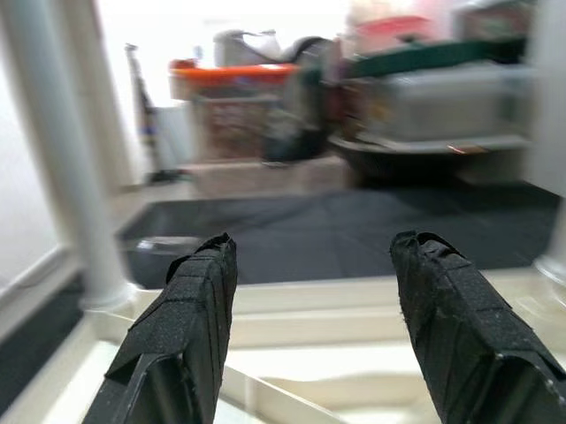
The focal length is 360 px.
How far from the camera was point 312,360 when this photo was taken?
31.1 centimetres

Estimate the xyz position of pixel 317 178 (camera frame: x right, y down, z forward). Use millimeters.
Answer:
(98, -90, 1092)

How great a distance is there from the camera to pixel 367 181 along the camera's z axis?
876mm

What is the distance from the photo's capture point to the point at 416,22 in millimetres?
1102

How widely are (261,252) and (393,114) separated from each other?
47.8cm

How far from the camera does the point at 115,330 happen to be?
0.332m

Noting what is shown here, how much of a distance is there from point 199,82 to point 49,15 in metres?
0.790

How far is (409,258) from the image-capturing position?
0.302 feet

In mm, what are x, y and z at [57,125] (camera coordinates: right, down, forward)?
(-189, -68, 295)

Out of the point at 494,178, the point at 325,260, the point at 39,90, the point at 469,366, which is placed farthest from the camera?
the point at 494,178

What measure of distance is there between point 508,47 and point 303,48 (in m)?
0.566

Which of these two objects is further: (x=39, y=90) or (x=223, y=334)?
(x=39, y=90)

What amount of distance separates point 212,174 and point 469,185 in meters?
0.693

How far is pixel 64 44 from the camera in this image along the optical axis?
294mm

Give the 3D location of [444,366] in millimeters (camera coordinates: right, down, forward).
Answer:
(32, 32, 73)

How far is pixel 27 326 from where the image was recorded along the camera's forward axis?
39.6 cm

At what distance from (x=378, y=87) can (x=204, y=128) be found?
0.522 metres

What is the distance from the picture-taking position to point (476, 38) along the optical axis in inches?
34.60

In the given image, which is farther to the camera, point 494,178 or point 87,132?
point 494,178

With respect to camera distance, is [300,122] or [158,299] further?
[300,122]

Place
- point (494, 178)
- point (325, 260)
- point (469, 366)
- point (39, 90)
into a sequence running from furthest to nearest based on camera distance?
1. point (494, 178)
2. point (325, 260)
3. point (39, 90)
4. point (469, 366)

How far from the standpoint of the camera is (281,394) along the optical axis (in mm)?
249

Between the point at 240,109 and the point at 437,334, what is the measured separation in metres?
1.044
